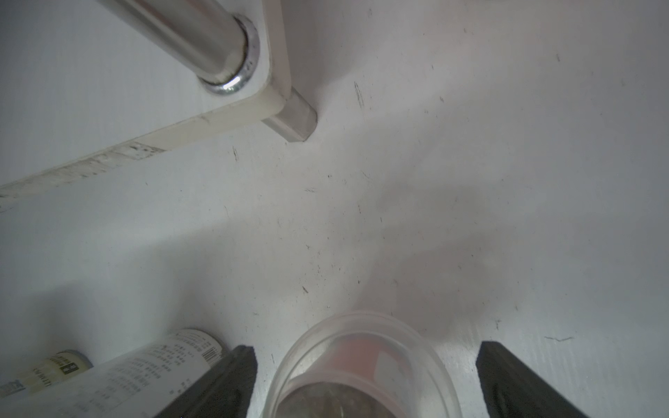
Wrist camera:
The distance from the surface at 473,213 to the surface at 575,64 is 89 millimetres.
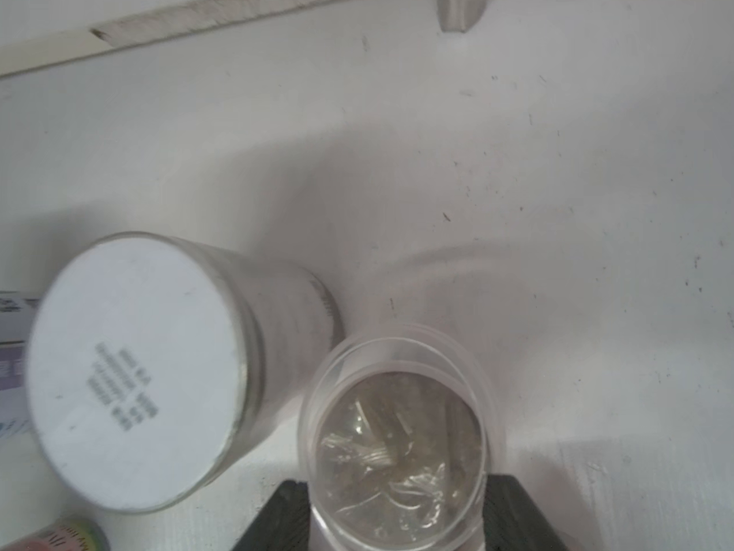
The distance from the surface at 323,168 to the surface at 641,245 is 163 millimetres.
